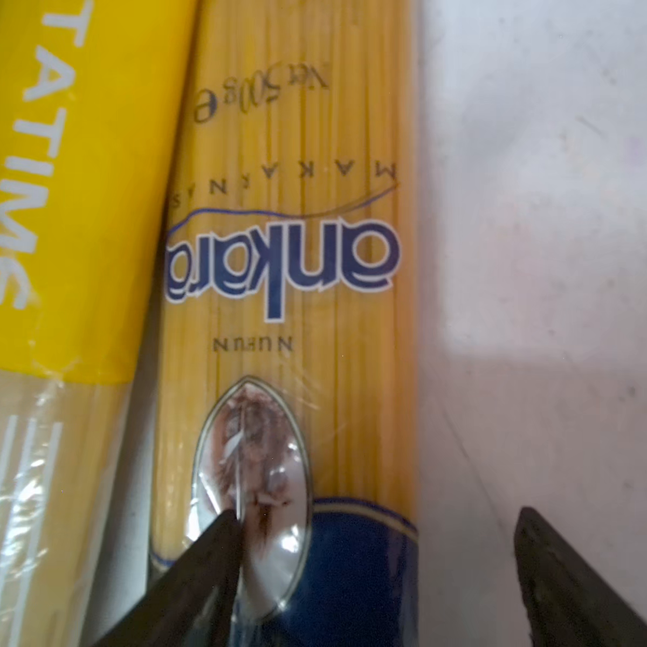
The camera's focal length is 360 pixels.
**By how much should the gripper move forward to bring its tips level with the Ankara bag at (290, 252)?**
About 0.030 metres along the axis.

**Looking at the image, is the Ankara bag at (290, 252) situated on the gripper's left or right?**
Confirmed: left.

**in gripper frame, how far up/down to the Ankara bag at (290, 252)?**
Shift 0.061 metres up.

